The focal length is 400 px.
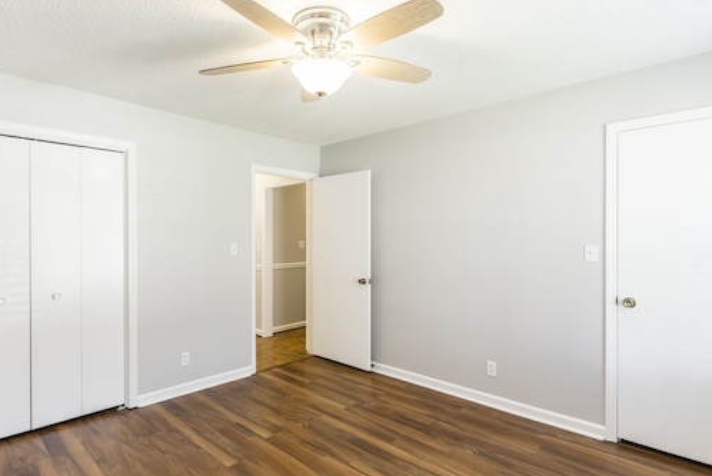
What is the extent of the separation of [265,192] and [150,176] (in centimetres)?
224

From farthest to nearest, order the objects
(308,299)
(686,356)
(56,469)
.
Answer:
(308,299) → (686,356) → (56,469)

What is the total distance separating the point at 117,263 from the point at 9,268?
659 mm

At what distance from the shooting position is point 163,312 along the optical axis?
3120 mm

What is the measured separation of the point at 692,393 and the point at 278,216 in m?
4.41

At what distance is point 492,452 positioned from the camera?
251cm

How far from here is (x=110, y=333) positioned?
2878mm

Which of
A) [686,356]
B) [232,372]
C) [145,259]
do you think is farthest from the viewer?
[232,372]

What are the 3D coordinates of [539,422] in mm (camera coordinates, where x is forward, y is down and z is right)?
(2956, 1323, 1303)

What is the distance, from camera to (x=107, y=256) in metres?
2.85

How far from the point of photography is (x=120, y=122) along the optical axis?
114 inches

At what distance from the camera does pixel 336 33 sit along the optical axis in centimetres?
188

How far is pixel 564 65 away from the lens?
2540 millimetres

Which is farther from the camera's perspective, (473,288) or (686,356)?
(473,288)

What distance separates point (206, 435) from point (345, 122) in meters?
2.71

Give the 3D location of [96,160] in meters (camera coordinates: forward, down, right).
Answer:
(2.81, -0.57, -1.91)

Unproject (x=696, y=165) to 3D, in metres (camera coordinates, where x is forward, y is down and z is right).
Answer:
(2.46, -0.41, 1.93)

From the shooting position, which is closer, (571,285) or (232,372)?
(571,285)

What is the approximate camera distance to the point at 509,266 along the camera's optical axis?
3146mm

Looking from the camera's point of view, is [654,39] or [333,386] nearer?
[654,39]

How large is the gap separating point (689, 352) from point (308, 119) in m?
3.06

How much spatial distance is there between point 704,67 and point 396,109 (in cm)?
184

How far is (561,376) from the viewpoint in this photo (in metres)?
2.90
